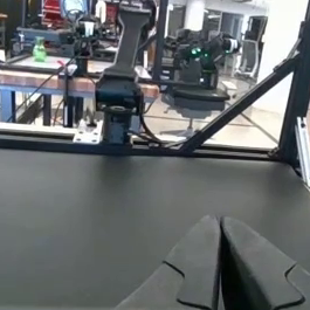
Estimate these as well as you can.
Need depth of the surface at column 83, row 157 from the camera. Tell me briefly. Approximately 28.0 in.
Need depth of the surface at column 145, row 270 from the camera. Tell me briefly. Approximately 15.7 in.
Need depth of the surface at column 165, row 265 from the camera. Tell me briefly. Approximately 2.8 in.
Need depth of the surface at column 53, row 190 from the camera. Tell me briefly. Approximately 22.4 in.
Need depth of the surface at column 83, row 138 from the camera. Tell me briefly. Approximately 30.3 in.
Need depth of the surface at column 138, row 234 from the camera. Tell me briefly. Approximately 18.5 in.
